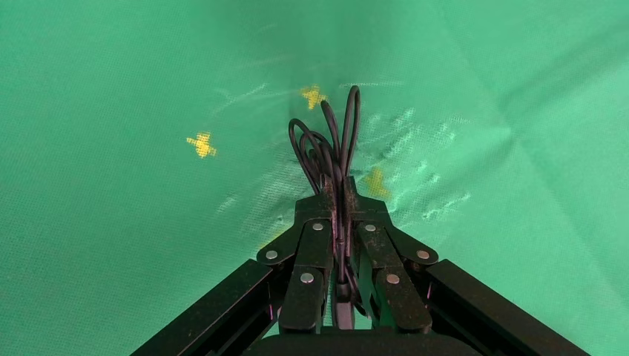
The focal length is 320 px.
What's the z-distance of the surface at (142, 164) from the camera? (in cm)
17.3
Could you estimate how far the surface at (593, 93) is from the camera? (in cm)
22.1
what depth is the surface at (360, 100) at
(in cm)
19.4
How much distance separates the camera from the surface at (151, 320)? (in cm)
16.4
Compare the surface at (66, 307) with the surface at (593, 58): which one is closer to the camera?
surface at (66, 307)
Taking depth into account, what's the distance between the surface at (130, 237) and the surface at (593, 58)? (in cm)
31.8
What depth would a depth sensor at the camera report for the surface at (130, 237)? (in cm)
16.8
